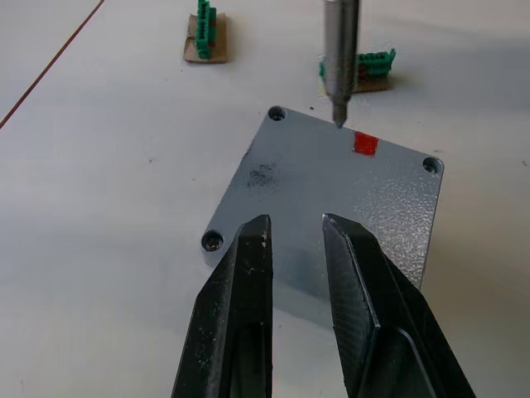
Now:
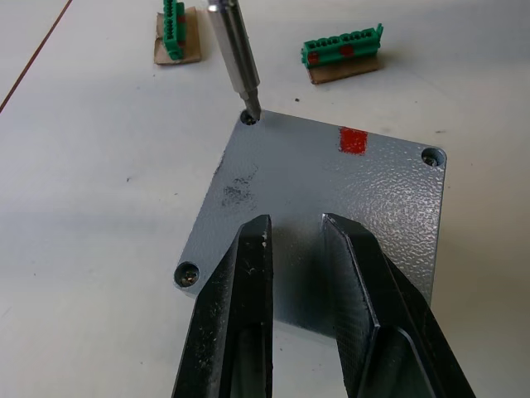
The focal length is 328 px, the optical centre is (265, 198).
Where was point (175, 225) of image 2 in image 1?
[191, 208]
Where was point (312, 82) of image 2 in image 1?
[326, 94]
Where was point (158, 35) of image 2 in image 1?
[189, 34]
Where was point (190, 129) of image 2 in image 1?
[211, 123]
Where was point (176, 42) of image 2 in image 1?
[207, 43]
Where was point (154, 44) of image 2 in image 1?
[184, 42]
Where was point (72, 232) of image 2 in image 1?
[93, 204]
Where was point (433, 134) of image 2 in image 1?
[432, 152]
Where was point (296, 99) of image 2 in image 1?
[311, 108]
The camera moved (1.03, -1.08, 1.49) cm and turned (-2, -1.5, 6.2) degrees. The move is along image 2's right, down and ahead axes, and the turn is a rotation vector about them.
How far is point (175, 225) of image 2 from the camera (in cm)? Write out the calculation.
In image 1: (191, 208)
Lens distortion: small
With the camera's turn undone = (191, 208) rotated by (2, 1.5, -6.2) degrees = (201, 204)
Parallax in x = 201 - 175 = 26 px
Pixels from centre = 201 - 265 = -64 px
Depth = (focal length * move right - pixels from centre * move ahead) / parallax = (328 * 1.03 - (-64) * 1.49) / 26 = (337.84 - (-95.36)) / 26 = 433.2 / 26 = 16.7 cm
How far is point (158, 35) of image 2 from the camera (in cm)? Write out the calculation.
In image 1: (189, 34)
Lens distortion: small
With the camera's turn undone = (189, 34) rotated by (2, 1.5, -6.2) degrees = (179, 29)
Parallax in x = 179 - 158 = 21 px
Pixels from centre = 179 - 265 = -86 px
Depth = (focal length * move right - pixels from centre * move ahead) / parallax = (328 * 1.03 - (-86) * 1.49) / 21 = (337.84 - (-128.14)) / 21 = 465.98 / 21 = 22.2 cm
